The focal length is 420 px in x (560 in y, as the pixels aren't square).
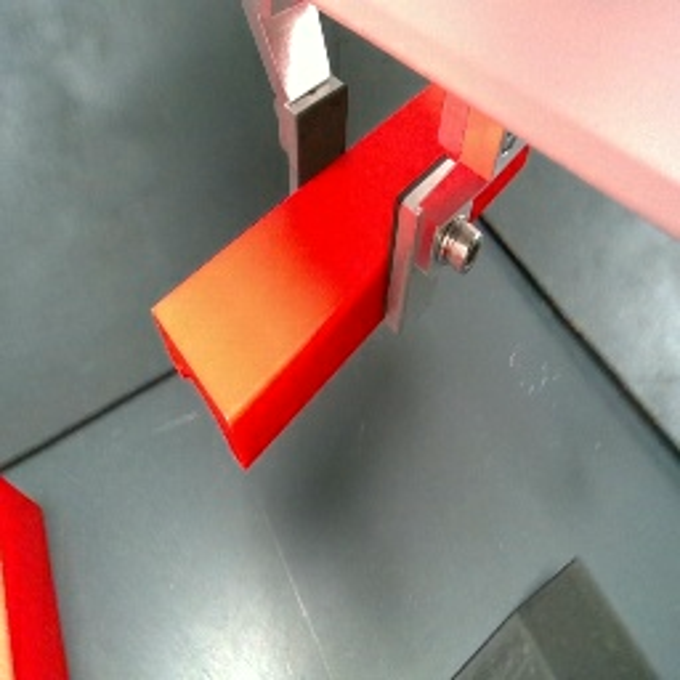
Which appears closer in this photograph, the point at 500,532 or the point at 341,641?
the point at 341,641

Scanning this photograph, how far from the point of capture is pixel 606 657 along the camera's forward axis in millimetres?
203

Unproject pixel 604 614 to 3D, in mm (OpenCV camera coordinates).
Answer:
(135, 102, 205)

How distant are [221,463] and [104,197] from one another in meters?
0.144

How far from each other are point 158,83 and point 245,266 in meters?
0.192

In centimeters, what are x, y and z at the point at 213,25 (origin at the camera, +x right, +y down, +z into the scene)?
(-7.6, -15.4, 26.6)

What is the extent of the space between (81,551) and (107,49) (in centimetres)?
22.3

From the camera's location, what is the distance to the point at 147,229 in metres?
0.267

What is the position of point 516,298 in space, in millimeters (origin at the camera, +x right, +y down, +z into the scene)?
(150, -27, 336)

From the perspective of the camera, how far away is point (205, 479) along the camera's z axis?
262mm

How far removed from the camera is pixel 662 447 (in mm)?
285

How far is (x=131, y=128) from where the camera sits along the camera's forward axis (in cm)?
25.6

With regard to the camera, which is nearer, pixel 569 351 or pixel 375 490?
pixel 375 490

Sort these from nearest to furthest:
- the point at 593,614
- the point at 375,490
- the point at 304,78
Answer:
the point at 304,78 < the point at 593,614 < the point at 375,490

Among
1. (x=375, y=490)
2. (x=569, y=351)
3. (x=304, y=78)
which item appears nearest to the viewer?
(x=304, y=78)

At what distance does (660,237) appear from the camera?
289 mm

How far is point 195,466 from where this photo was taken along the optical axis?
265 millimetres

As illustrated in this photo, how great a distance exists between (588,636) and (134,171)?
0.323 meters

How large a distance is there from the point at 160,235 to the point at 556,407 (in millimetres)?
287

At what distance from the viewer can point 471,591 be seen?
240mm

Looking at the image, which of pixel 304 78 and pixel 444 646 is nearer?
pixel 304 78

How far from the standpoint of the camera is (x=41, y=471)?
0.258 meters

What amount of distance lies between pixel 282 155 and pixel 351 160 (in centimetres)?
16.7
